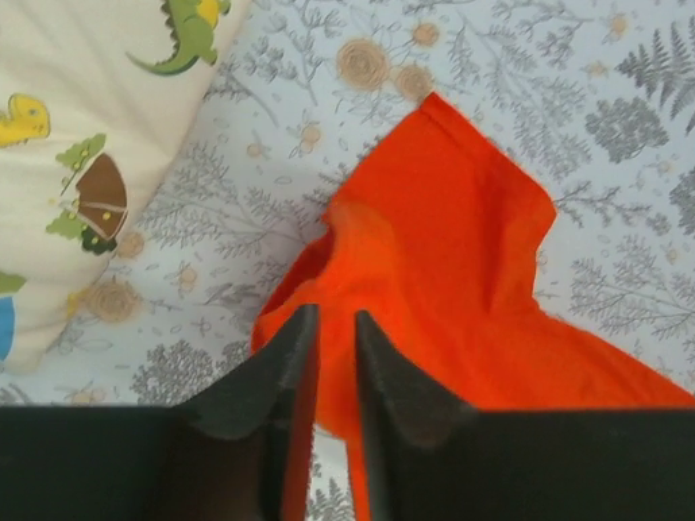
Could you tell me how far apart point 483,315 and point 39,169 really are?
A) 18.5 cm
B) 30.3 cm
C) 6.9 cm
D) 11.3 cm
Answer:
B)
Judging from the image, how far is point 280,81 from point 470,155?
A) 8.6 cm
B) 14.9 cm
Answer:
B)
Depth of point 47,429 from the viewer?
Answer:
3.3 cm
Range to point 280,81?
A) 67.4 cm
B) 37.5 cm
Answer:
B)
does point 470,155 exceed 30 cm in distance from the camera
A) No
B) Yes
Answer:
B)
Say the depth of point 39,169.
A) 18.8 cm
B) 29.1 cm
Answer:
B)
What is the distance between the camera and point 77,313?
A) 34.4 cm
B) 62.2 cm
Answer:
A)
